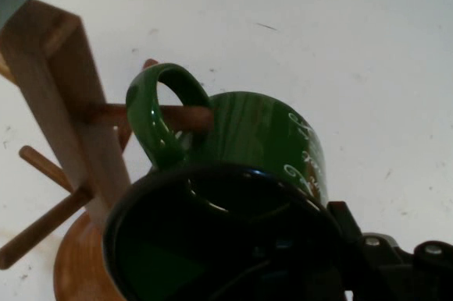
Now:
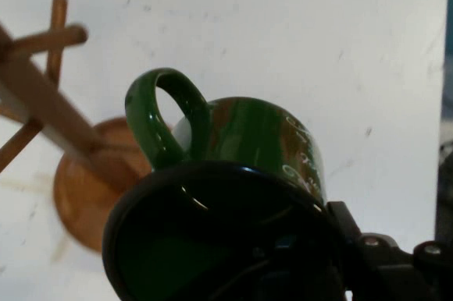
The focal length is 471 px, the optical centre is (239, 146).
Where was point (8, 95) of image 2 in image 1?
[75, 159]
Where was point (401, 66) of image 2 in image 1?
[450, 203]
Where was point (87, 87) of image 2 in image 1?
hidden
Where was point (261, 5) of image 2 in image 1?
[314, 108]
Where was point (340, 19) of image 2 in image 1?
[392, 139]
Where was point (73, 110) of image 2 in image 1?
[127, 184]
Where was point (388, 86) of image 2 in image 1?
[435, 220]
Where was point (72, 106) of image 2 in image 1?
[127, 179]
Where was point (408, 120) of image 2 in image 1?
hidden
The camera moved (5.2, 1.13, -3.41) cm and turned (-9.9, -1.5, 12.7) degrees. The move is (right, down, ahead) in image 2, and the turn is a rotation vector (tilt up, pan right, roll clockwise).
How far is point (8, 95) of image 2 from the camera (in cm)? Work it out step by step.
Same point in image 1: (75, 159)
Lens distortion: small
With the camera's turn undone = (75, 159) rotated by (9.9, 1.5, -12.7) degrees = (86, 112)
Parallax in x = 86 - 8 = 78 px
Pixels from centre = 86 - 239 = -153 px
Depth = (focal length * move right - pixels from centre * move ahead) / parallax = (471 * 5.2 - (-153) * (-3.41)) / 78 = (2449.2 - 521.73) / 78 = 1927.47 / 78 = 24.7 cm
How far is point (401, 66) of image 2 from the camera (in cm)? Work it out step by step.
Same point in image 1: (450, 203)
Lens distortion: small
With the camera's turn undone = (450, 203) rotated by (9.9, 1.5, -12.7) degrees = (464, 72)
Parallax in x = 464 - 401 = 63 px
Pixels from centre = 464 - 239 = 225 px
Depth = (focal length * move right - pixels from centre * move ahead) / parallax = (471 * 5.2 - 225 * (-3.41)) / 63 = (2449.2 - (-767.25)) / 63 = 3216.45 / 63 = 51.1 cm
